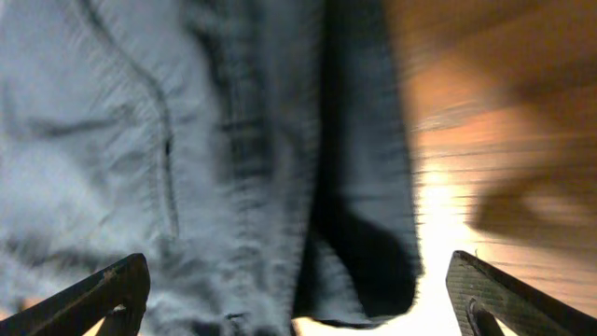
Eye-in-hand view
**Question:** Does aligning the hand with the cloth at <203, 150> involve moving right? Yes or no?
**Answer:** no

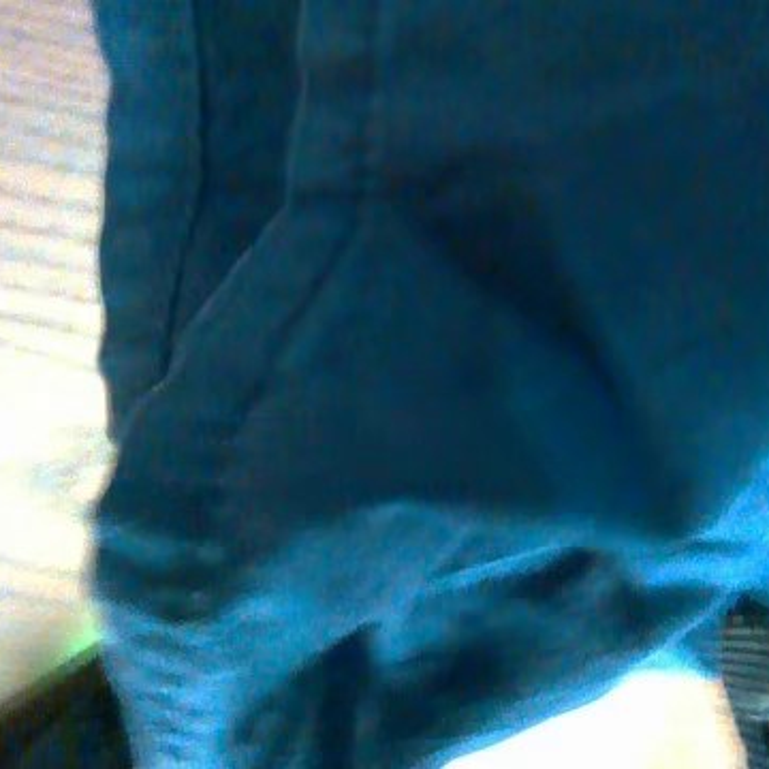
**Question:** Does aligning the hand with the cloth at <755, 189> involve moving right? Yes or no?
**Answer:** yes

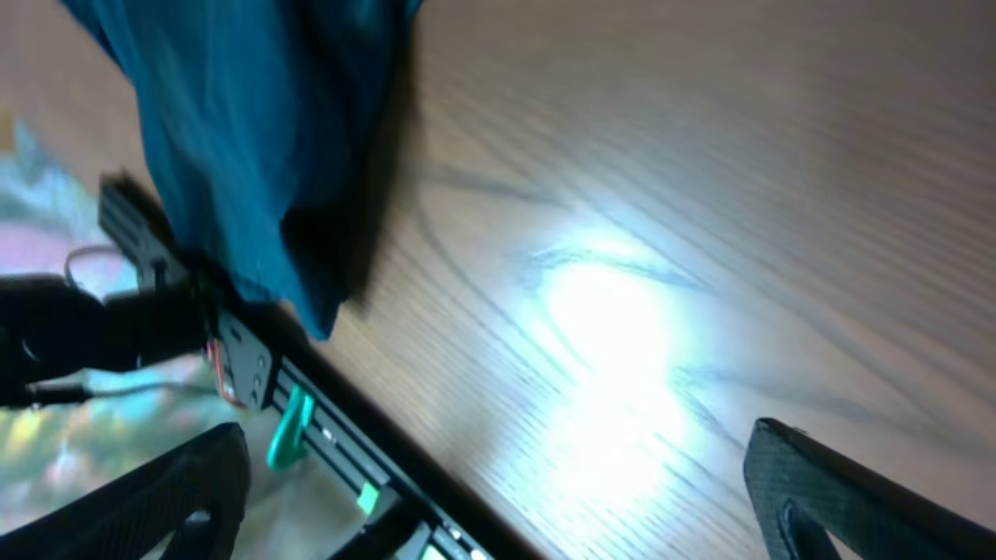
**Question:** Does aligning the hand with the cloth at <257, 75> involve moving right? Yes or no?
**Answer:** no

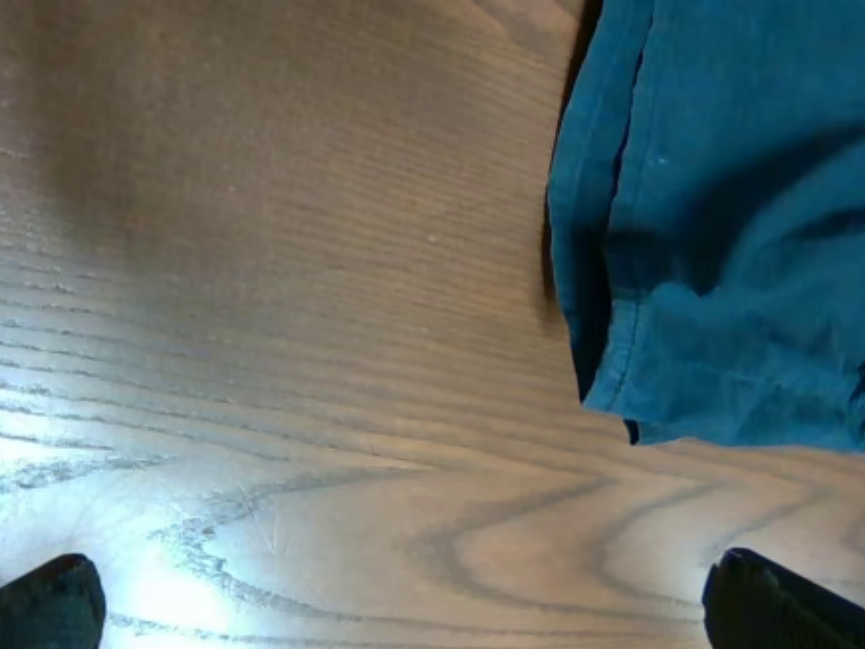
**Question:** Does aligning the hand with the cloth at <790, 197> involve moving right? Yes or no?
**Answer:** yes

